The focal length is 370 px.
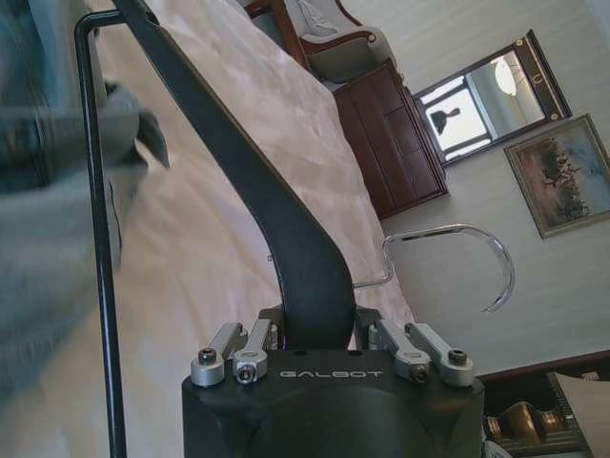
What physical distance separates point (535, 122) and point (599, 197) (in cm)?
74.7

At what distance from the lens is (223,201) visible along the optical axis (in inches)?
24.47

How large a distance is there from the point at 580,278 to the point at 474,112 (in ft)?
5.191

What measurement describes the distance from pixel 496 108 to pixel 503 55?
1.351ft

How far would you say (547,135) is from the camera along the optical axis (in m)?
2.934

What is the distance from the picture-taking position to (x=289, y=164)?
0.917 metres

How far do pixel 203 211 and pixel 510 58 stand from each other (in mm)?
3313

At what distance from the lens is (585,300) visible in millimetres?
2917

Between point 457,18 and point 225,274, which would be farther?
point 457,18

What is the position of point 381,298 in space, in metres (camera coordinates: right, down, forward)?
(0.274, 0.224, 1.256)

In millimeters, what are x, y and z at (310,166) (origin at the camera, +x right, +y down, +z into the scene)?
(27, -181, 1036)

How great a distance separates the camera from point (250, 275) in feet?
2.020

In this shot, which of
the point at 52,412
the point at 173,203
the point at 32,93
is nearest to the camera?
the point at 52,412

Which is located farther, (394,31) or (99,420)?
(394,31)

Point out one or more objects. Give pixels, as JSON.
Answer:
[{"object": "silver hook", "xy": [459, 228]}]

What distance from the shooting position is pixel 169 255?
0.481m

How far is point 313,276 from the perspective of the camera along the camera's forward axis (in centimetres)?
19.1

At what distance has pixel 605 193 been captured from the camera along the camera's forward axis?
281.3cm
